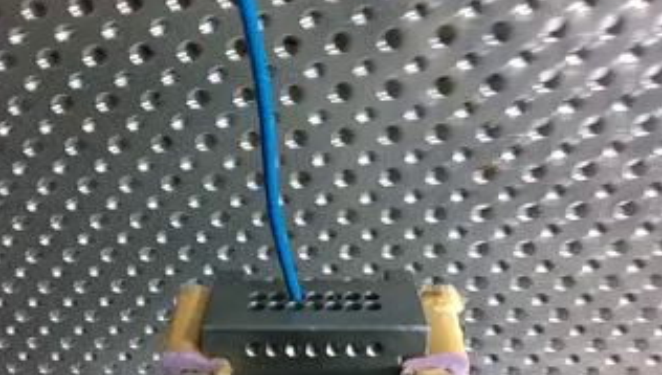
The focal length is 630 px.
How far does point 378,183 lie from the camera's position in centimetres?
28.1

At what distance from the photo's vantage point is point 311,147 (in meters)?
0.274

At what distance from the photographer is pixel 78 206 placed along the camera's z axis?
0.299m

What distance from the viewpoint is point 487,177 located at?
27.8 cm

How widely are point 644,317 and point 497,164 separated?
116 millimetres

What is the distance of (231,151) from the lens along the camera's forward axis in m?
0.277

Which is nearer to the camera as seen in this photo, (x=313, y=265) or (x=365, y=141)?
(x=365, y=141)

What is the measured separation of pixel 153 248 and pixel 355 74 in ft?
0.437

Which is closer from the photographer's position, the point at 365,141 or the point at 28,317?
the point at 365,141

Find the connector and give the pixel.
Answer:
[317,327]

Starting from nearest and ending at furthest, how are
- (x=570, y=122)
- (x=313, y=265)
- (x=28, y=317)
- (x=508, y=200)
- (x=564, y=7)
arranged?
(x=564, y=7)
(x=570, y=122)
(x=508, y=200)
(x=313, y=265)
(x=28, y=317)

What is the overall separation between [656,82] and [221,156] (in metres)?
0.178

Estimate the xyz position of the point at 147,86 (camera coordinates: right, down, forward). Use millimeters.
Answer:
(-77, -42, 264)

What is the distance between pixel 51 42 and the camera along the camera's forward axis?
25.7cm

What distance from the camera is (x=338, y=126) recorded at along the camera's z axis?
10.54 inches

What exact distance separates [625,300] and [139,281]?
24.0 centimetres

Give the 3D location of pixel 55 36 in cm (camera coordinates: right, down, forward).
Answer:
(-11.1, -6.1, 25.6)

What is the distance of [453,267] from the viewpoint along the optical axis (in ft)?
1.001
